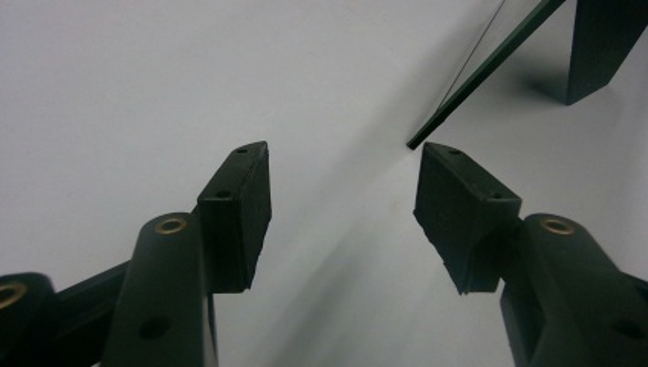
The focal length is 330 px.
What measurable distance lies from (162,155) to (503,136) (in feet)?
0.63

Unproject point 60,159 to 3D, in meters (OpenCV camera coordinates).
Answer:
(-0.131, -0.012, 0.164)

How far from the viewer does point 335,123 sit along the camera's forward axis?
0.19 meters

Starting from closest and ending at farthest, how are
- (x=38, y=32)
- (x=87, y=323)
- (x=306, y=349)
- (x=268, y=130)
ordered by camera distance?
1. (x=87, y=323)
2. (x=306, y=349)
3. (x=268, y=130)
4. (x=38, y=32)

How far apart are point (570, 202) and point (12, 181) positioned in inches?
10.89

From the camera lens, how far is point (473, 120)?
203 mm

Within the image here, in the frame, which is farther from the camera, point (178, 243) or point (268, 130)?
point (268, 130)

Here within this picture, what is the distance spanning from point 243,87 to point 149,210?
3.68 inches

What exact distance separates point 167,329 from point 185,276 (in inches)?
0.45

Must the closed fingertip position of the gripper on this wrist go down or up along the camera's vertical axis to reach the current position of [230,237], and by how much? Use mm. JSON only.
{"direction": "down", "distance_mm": 17}

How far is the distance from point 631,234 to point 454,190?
143 millimetres

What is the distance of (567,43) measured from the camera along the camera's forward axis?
263 millimetres

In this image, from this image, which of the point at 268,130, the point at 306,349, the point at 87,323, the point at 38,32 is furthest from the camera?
the point at 38,32

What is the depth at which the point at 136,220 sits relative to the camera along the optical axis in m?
0.15

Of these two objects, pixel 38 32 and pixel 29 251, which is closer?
pixel 29 251

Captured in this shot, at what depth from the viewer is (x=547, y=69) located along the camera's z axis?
0.24 m

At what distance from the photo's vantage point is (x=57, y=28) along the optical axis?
0.23m

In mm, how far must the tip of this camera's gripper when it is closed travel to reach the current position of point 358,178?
65

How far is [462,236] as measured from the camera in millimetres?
84

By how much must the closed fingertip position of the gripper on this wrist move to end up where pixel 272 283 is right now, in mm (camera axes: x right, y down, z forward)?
(-26, 46, 30)

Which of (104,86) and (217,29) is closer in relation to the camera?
(104,86)

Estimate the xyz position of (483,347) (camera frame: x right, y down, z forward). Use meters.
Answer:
(0.062, 0.064, 0.129)

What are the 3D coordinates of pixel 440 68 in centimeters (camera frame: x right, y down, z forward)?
(8.1, -8.1, 23.0)

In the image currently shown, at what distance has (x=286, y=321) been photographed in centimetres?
12.9

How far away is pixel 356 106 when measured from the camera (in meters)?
0.20

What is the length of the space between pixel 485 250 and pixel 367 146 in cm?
11.1

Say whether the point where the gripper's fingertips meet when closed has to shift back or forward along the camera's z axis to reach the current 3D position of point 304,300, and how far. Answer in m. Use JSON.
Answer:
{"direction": "forward", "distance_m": 0.027}
